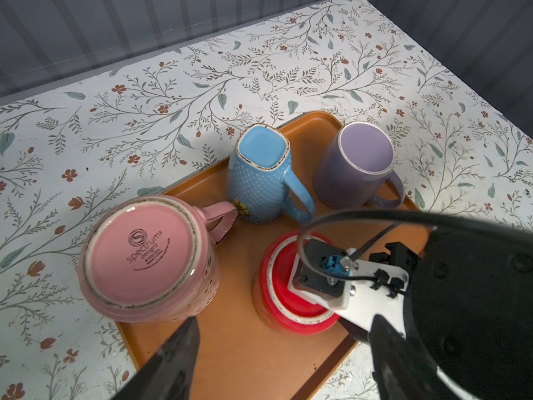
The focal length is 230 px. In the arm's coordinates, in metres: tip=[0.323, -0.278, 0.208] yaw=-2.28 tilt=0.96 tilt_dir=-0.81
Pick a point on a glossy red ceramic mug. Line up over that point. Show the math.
Glossy red ceramic mug: pixel (277, 275)
Where the gripper would land: (259, 329)
Offset right in the image ~ 0.012 m
Offset up in the image ~ 0.041 m
Image right, in the arm's axes = (cos(yaw), sin(yaw)) = (cos(-2.28), sin(-2.28)) = (-0.651, -0.759)
Image up, in the arm's axes = (-sin(yaw), cos(yaw)) = (0.759, -0.651)
Move = offset right * image right + offset up * image up = 0.012 * (-0.651, -0.759) + 0.041 * (0.759, -0.651) = (0.023, -0.036) m
New position = tip + move = (0.323, -0.278) + (0.023, -0.036) = (0.346, -0.314) m
Distance to move = sqrt(0.023**2 + (-0.036)**2) = 0.043 m
Already lined up (within 0.02 m)? 0.043 >= 0.02, so no
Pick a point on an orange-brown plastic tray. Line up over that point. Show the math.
Orange-brown plastic tray: pixel (239, 351)
Where the gripper would land: (259, 329)
Offset right in the image ~ -0.020 m
Offset up in the image ~ -0.018 m
Image right, in the arm's axes = (cos(yaw), sin(yaw)) = (cos(-2.28), sin(-2.28)) = (-0.651, -0.759)
Image up, in the arm's axes = (-sin(yaw), cos(yaw)) = (0.759, -0.651)
Move = offset right * image right + offset up * image up = -0.020 * (-0.651, -0.759) + (-0.018) * (0.759, -0.651) = (-0.001, 0.027) m
New position = tip + move = (0.323, -0.278) + (-0.001, 0.027) = (0.322, -0.251) m
Distance to move = sqrt((-0.001)**2 + 0.027**2) = 0.027 m
Already lined up (within 0.02 m)? 0.027 >= 0.02, so no
